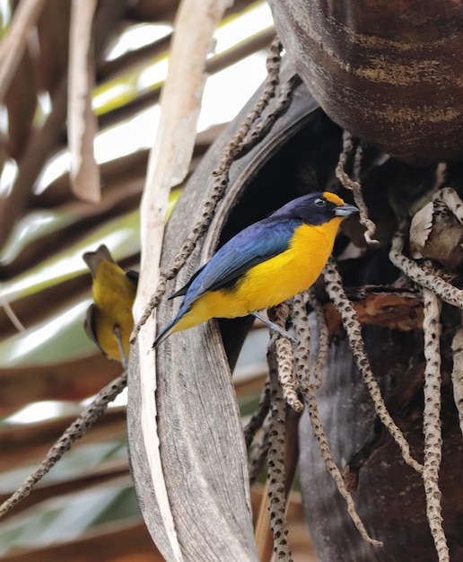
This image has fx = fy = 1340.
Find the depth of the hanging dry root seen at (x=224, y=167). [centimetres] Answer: Maybe 64.4 centimetres.
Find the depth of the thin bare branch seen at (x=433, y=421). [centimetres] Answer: Maybe 56.7 centimetres.
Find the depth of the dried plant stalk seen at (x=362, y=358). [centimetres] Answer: Maybe 59.9 centimetres.
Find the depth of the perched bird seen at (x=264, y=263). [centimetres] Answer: Maybe 73.0 centimetres.
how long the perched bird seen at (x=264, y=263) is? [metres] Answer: I make the perched bird seen at (x=264, y=263) about 0.129 metres.
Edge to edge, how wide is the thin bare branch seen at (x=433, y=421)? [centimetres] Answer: I'd say 0.7 centimetres.
